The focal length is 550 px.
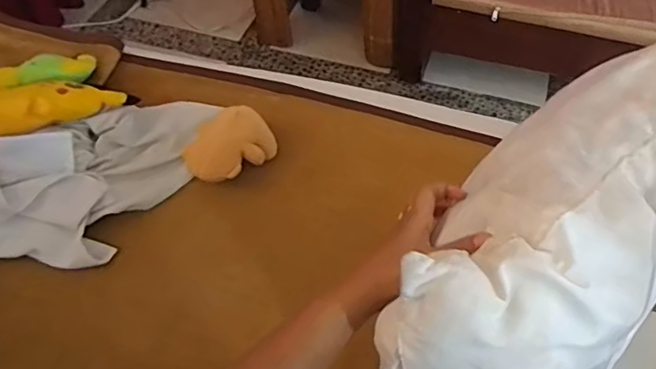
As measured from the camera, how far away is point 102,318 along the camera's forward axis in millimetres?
762

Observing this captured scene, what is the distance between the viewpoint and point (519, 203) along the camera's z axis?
0.442 meters

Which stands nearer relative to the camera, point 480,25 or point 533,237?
point 533,237

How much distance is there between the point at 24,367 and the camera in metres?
0.723

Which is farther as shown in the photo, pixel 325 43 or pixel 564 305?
pixel 325 43

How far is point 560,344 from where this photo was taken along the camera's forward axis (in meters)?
0.382

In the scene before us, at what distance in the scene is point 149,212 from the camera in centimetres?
83.5

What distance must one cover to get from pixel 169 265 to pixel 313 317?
39.1cm

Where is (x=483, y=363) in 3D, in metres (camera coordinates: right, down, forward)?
(0.111, 0.127, 0.378)

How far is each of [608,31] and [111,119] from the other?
1137 millimetres

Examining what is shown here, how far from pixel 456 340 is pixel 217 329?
0.492 metres

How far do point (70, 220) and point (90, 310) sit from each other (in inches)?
4.93

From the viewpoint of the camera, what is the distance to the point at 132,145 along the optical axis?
0.883 metres

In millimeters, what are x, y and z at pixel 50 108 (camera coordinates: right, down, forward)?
(-373, -106, 850)

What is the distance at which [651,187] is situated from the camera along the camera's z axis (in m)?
0.458

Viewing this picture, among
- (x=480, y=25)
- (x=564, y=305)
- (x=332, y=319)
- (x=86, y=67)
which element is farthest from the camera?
(x=480, y=25)

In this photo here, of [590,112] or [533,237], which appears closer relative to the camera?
[533,237]

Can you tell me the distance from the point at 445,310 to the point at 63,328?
560 millimetres

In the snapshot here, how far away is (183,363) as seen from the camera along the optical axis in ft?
2.530

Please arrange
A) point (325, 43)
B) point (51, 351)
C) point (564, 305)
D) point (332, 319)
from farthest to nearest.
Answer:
point (325, 43) → point (51, 351) → point (332, 319) → point (564, 305)

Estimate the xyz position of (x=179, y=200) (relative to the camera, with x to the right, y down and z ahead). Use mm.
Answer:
(-205, 23, 850)

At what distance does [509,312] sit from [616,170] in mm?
175

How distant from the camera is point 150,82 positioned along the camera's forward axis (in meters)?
1.030
